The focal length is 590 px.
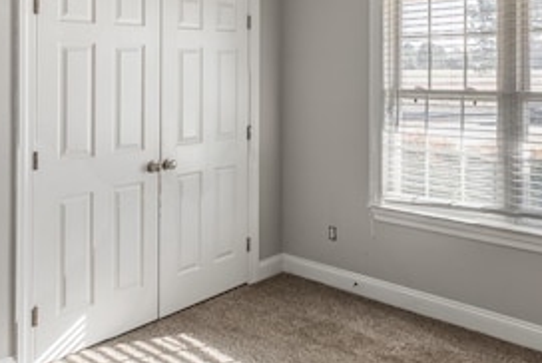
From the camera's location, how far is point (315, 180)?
13.6 ft

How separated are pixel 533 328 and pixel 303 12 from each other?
2.43 m

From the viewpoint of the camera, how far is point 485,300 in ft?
11.0

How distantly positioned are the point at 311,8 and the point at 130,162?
1606mm

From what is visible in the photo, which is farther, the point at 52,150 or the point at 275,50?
the point at 275,50

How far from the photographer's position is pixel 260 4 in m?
4.00

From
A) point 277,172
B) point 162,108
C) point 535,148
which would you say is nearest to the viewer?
point 535,148

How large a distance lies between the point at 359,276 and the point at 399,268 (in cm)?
33

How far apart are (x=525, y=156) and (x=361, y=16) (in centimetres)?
135

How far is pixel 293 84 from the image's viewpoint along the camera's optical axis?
165 inches

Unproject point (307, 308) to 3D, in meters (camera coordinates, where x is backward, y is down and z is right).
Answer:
(-3.82, 0.76, 0.25)

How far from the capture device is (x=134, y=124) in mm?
3436

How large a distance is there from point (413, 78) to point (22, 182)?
2.22 meters

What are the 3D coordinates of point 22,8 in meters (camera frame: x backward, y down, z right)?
(-2.86, -0.85, -1.19)

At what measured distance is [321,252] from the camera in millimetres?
4207

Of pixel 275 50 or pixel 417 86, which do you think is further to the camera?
pixel 275 50

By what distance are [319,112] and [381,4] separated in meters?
0.87

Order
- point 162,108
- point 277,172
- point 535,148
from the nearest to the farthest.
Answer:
1. point 535,148
2. point 162,108
3. point 277,172

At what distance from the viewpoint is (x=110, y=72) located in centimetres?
327

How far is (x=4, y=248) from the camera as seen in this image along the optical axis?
3.02 m

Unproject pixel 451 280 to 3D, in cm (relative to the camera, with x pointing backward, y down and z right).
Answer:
(-348, 56, 106)

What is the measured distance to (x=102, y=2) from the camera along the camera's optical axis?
3168mm

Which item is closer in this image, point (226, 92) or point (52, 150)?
point (52, 150)
